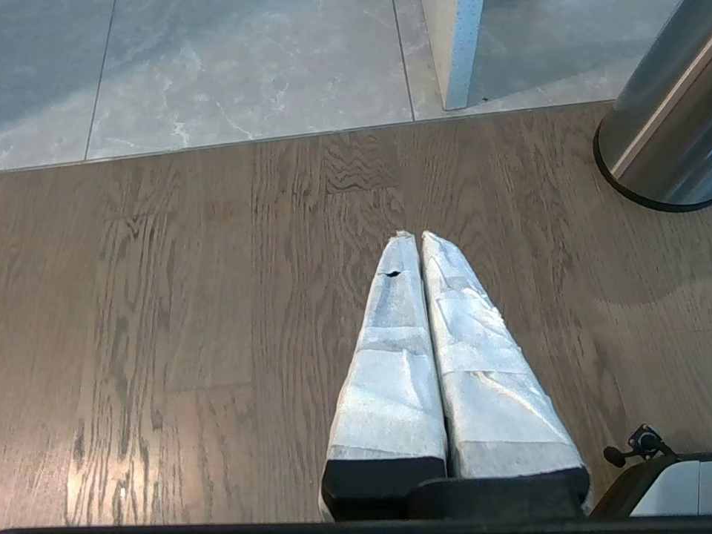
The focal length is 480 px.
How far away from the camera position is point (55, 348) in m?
0.748

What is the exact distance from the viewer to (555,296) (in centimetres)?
72.0

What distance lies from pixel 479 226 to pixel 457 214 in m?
0.041

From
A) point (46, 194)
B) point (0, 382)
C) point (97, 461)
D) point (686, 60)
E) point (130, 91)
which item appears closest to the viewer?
point (686, 60)

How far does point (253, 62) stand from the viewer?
983 mm

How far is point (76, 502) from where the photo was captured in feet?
2.135

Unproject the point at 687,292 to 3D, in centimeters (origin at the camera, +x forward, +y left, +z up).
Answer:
(70.5, -50.1, -3.9)

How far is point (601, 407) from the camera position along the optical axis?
64.6 centimetres

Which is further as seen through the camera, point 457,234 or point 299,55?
point 299,55

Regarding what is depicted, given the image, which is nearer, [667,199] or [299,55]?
[667,199]

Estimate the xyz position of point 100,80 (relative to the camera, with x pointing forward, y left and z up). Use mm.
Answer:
(992, 515, 376)

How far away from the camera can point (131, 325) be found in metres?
0.754

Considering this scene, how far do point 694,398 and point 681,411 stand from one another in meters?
0.028

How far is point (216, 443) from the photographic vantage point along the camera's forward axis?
2.193ft

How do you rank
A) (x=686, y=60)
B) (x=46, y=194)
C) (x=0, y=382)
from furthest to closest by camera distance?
(x=46, y=194)
(x=0, y=382)
(x=686, y=60)

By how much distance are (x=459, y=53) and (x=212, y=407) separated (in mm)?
660

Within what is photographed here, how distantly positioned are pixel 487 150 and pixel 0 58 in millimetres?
1024

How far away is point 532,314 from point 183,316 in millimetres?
532

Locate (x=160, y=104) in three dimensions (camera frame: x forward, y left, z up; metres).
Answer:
(0.950, 0.378, 0.313)

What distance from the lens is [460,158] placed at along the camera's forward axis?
2.763ft

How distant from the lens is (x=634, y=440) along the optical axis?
0.602 meters

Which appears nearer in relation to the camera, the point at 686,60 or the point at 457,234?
the point at 686,60

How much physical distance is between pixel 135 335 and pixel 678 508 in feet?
2.333
